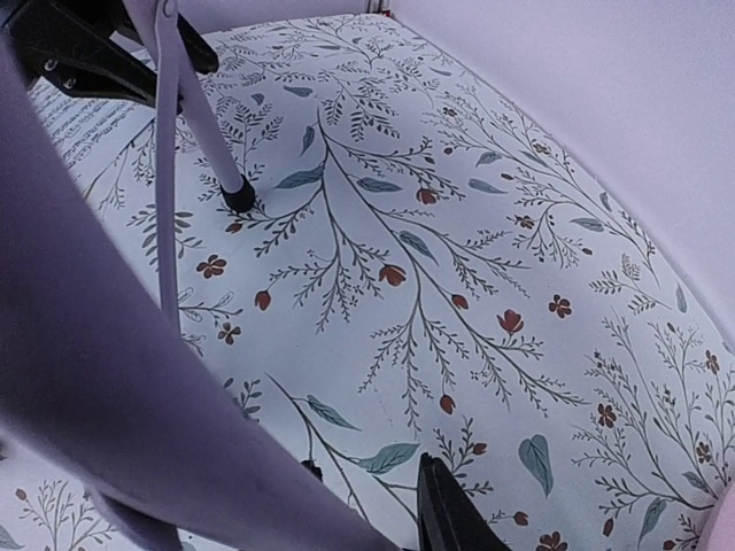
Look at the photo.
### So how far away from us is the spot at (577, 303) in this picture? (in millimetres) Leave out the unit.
228

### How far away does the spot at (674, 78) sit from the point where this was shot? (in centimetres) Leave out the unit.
23.2

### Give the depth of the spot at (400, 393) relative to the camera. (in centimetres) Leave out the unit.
18.5

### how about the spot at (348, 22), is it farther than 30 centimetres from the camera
yes

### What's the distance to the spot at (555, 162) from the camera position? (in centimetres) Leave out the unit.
31.9

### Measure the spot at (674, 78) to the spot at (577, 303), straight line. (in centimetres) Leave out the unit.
22.3

